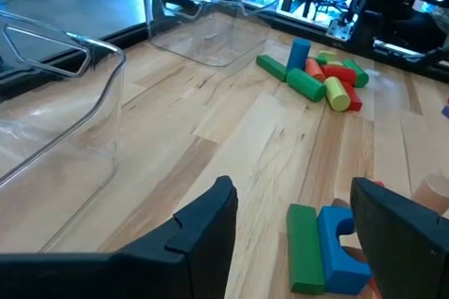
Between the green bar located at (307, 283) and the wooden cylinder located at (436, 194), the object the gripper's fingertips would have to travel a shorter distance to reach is the green bar.
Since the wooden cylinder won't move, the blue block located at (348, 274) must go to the right in the image to meet it.
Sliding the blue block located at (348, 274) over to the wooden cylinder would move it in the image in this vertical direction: up.
